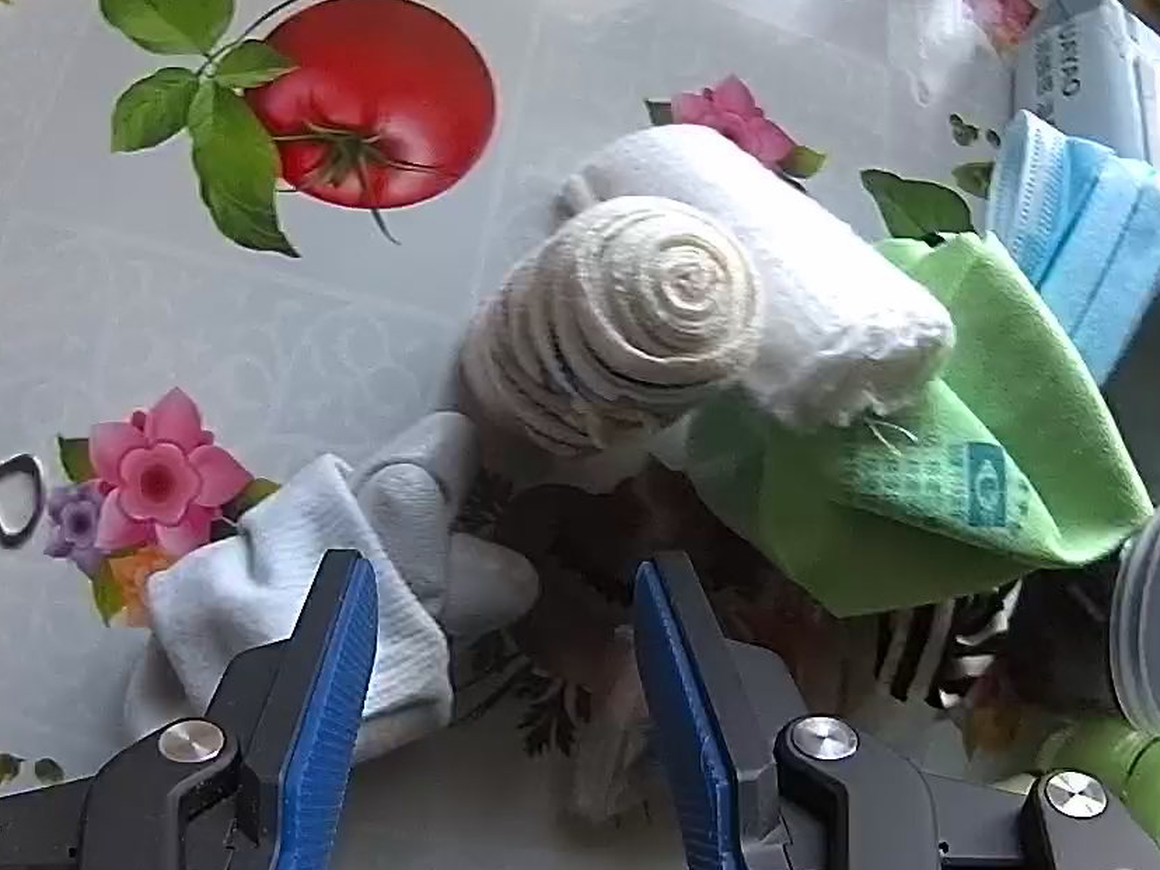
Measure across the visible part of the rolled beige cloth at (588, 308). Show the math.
Physical span: about 4.0 cm
Edge pixels: (537, 248), (682, 417)
Span in pixels = sqrt((682 - 537)^2 + (417 - 248)^2) = 223 px
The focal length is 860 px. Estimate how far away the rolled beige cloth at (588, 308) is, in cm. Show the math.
Distance = focal length * physical span / span in pixels = 860 * 4.0 / 223 = 15.4 cm
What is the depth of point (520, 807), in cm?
19.2
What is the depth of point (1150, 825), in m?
0.163
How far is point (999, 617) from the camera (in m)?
0.189
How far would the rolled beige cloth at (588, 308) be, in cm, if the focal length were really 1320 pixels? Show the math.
Distance = focal length * physical span / span in pixels = 1320 * 4.0 / 223 = 23.7 cm
